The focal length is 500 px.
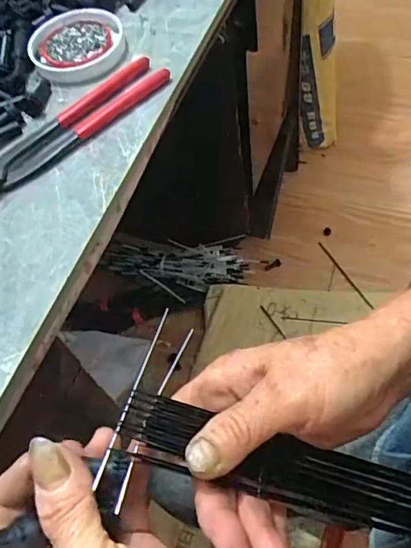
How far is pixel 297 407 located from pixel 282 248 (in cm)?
109.5

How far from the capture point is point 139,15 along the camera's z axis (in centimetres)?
52.1

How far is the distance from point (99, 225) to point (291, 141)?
1103 mm

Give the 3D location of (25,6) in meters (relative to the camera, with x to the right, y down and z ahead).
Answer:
(-0.186, -0.275, 0.529)

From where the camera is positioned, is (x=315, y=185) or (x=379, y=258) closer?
(x=379, y=258)

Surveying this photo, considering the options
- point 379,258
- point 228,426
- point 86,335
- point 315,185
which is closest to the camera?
point 228,426

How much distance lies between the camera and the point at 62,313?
0.36 m

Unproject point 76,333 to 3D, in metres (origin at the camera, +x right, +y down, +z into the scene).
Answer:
(-0.273, 0.126, 1.064)

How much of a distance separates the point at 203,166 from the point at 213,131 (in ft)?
0.29

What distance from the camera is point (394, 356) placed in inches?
9.85

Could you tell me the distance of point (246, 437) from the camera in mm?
231

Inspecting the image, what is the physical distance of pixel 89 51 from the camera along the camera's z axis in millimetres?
478

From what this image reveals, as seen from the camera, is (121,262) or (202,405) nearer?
(202,405)

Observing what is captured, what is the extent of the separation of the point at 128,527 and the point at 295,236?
113.1 centimetres

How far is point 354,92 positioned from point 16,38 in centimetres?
125.8

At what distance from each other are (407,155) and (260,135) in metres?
0.44

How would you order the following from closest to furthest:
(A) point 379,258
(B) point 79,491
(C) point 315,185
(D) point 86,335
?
1. (B) point 79,491
2. (D) point 86,335
3. (A) point 379,258
4. (C) point 315,185

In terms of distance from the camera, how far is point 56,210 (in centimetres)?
39.3

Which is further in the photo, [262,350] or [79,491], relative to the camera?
[262,350]

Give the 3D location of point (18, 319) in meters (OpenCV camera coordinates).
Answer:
(-0.127, 0.031, 0.343)

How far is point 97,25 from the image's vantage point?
0.50 m

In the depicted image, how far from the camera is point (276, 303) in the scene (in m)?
1.20

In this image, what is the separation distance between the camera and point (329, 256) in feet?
4.14
